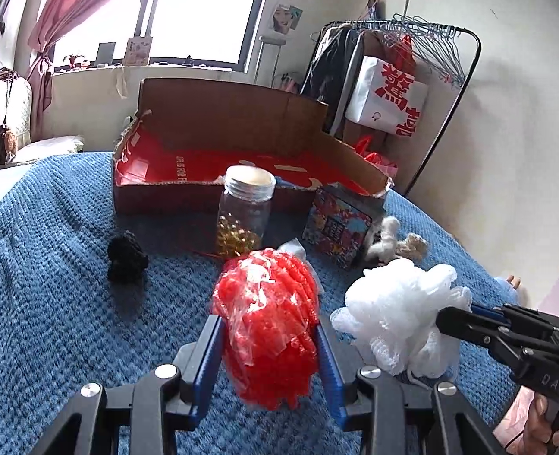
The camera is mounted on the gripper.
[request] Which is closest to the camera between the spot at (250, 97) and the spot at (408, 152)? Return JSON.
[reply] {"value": "spot at (250, 97)"}
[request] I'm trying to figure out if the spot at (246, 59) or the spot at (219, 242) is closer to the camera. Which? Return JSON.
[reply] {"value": "spot at (219, 242)"}
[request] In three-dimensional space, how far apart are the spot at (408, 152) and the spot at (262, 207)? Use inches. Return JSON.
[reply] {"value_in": 48.2}
